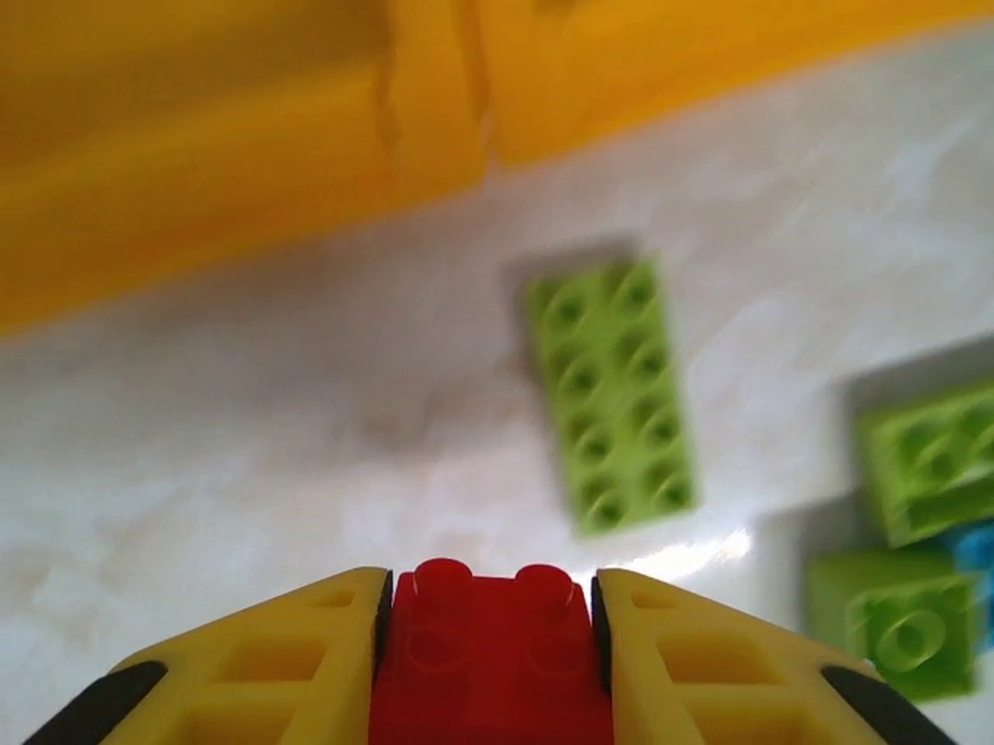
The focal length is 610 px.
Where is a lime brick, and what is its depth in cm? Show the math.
Location: (611, 396)
Edge pixels: (588, 269), (636, 524)
Size in pixels = √((636 − 588)² + (524 − 269)²) = 259 px
Actual size ≈ 6.2 cm
Distance from the camera = focal length × actual size / size in pixels = 610 × 6.2 / 259 = 14.6 cm
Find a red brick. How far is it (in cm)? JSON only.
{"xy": [490, 675], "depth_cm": 7.9}
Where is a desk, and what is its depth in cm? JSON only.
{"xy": [233, 467], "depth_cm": 15.0}
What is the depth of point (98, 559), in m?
0.15
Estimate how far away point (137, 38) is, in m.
0.13
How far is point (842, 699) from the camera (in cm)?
5.8
